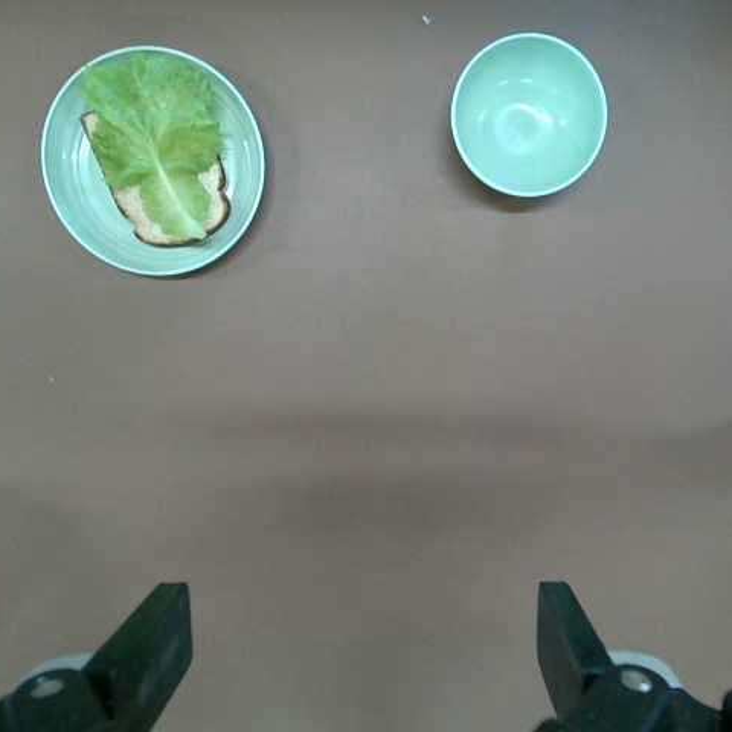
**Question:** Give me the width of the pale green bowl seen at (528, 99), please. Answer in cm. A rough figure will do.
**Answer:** approximately 13 centimetres

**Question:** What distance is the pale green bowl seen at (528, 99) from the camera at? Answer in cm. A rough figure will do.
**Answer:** approximately 53 centimetres

